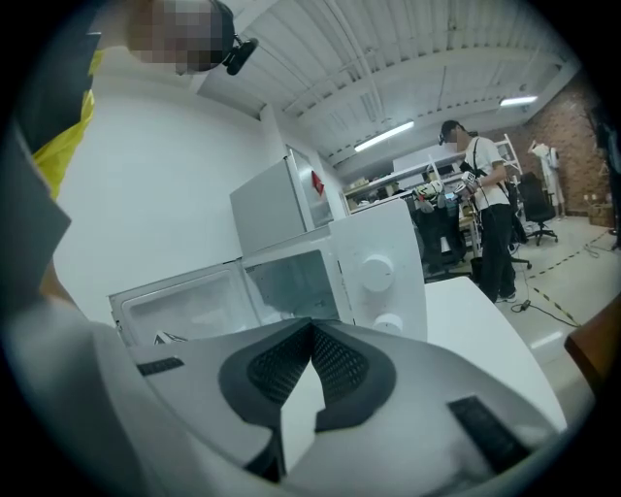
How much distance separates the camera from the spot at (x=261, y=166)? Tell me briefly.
Looking through the camera, the spot at (x=261, y=166) is about 1385 mm away.

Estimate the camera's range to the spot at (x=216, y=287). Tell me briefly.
From where the picture was taken, the spot at (x=216, y=287) is about 343 mm away.

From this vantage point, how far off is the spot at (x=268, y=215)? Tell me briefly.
In this image, the depth of the spot at (x=268, y=215) is roughly 799 mm.

